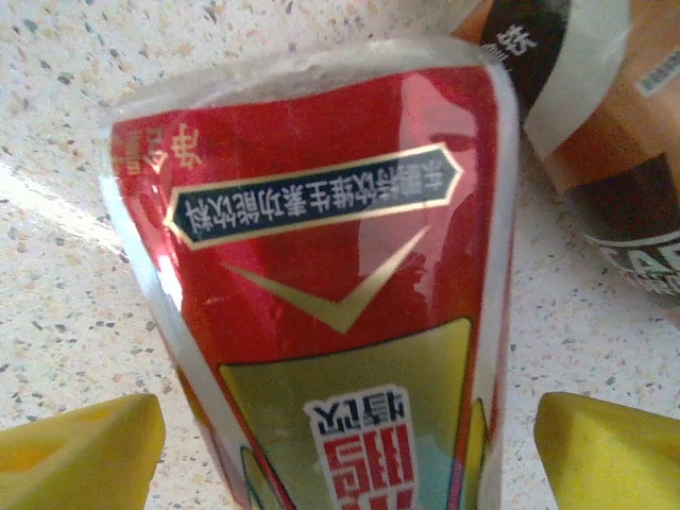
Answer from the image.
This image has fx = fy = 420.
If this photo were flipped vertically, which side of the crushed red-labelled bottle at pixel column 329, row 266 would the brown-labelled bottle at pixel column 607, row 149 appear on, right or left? right
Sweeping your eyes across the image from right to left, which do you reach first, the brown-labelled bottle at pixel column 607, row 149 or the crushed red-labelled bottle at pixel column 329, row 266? the brown-labelled bottle
